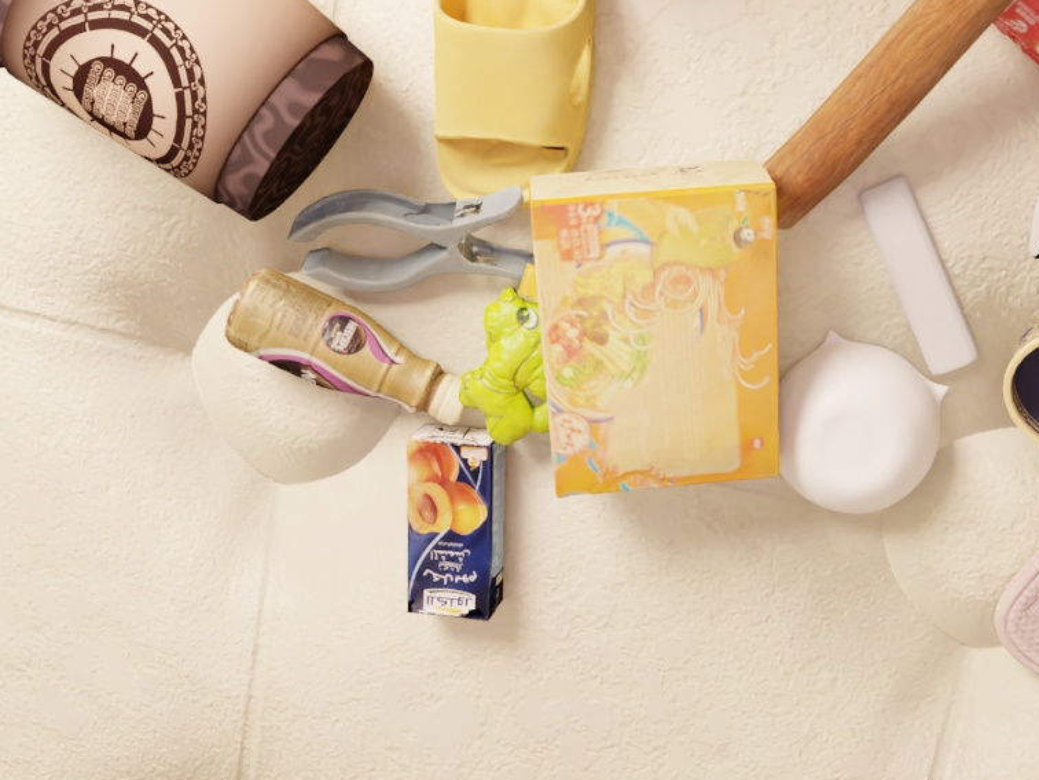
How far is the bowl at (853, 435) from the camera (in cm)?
81.7
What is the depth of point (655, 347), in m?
0.747
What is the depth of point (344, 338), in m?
0.829
